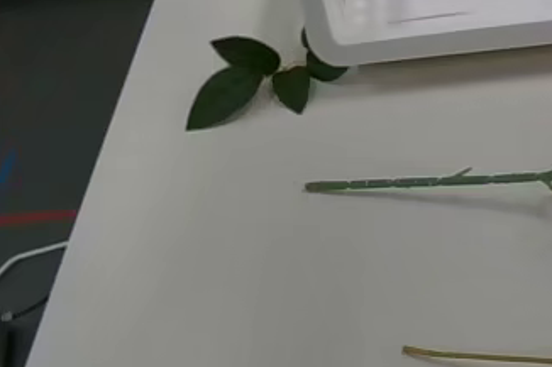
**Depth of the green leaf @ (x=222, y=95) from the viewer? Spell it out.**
fifty-four centimetres

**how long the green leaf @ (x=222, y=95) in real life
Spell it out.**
seven centimetres

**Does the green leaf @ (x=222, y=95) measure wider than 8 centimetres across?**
no

